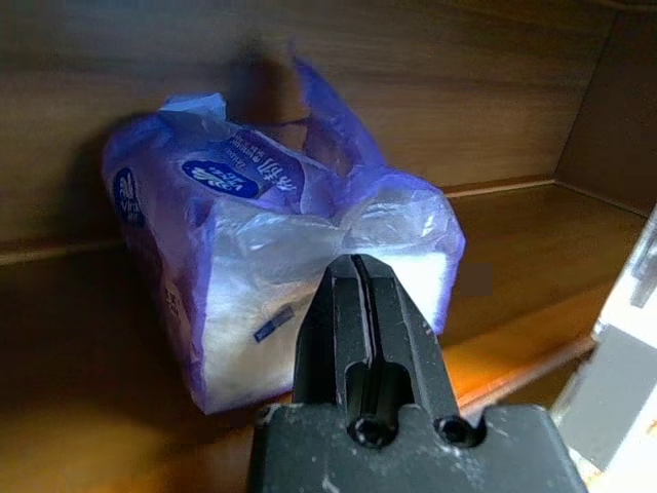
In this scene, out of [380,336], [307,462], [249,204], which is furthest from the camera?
[249,204]

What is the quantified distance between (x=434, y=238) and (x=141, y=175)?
10.8 cm

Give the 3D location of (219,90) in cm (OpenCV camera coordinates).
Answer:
(-5.4, -7.8, 19.9)

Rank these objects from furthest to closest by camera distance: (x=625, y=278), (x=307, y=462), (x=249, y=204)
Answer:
(x=625, y=278), (x=249, y=204), (x=307, y=462)

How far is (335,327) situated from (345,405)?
17 millimetres

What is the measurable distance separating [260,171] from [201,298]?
5.1cm

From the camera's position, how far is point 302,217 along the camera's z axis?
0.359ft

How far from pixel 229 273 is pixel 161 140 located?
93 millimetres

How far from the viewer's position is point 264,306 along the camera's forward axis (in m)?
0.11

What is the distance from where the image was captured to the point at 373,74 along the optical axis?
24.5 centimetres

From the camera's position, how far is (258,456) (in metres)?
0.06

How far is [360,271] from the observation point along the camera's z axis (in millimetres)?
102

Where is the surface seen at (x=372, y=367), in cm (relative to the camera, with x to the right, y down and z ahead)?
(0.8, 2.2, 7.4)

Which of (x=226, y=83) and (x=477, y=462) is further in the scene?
(x=226, y=83)

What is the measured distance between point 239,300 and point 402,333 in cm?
4.5

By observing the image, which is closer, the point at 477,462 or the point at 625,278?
the point at 477,462

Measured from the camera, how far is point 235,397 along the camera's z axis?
111 millimetres

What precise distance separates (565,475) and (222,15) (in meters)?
0.21

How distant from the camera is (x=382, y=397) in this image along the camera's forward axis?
7.3 centimetres

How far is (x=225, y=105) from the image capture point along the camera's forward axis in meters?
0.20

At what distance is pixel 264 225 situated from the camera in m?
0.10

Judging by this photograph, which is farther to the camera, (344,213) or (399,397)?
(344,213)

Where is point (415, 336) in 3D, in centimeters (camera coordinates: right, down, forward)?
(1.7, 1.7, 7.9)
